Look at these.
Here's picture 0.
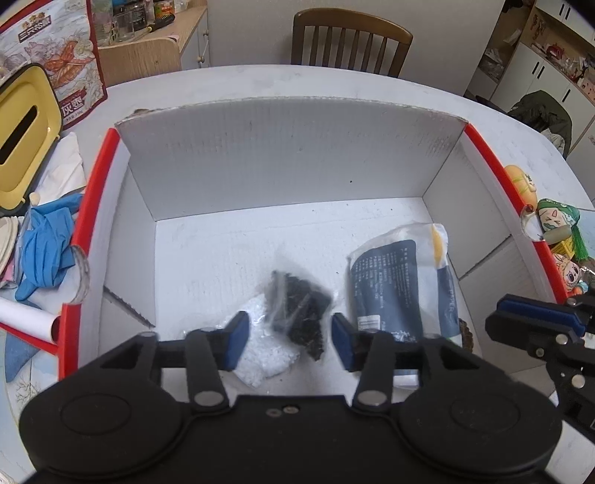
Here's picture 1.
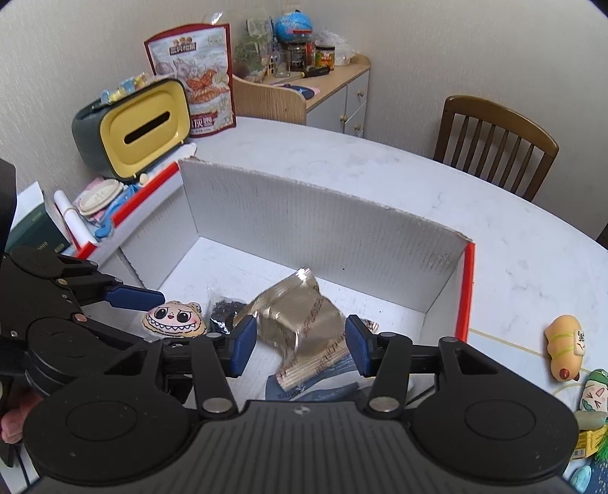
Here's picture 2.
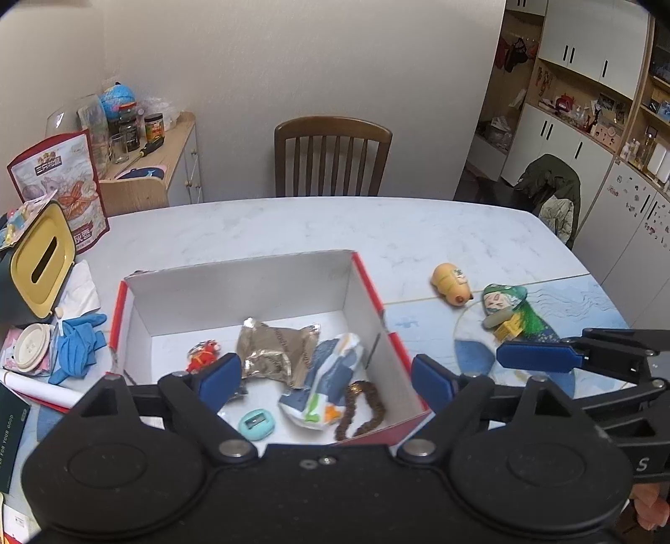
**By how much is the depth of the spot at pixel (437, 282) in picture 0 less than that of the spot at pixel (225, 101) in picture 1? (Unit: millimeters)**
318mm.

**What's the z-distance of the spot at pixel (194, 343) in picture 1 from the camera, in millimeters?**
87mm.

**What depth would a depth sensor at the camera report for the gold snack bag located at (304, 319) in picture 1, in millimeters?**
213mm.

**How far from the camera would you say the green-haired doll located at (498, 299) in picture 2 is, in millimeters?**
441mm.

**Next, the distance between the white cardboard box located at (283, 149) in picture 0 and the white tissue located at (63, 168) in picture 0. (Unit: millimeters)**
283mm.

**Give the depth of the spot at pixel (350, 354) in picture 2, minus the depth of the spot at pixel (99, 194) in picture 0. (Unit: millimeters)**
202mm.

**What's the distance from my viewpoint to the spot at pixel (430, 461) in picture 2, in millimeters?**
54mm.

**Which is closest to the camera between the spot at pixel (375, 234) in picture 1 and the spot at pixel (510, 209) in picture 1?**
The spot at pixel (375, 234) in picture 1.

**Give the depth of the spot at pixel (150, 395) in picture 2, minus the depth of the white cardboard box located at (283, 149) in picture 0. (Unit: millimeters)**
-112mm.

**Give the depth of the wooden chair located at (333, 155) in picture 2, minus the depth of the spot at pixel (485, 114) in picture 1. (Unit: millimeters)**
451mm.

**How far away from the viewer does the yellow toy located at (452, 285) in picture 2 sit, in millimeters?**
450mm.

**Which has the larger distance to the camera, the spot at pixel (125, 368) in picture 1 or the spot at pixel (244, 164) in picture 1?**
The spot at pixel (244, 164) in picture 1.

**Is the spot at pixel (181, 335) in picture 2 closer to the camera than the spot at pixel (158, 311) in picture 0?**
No.

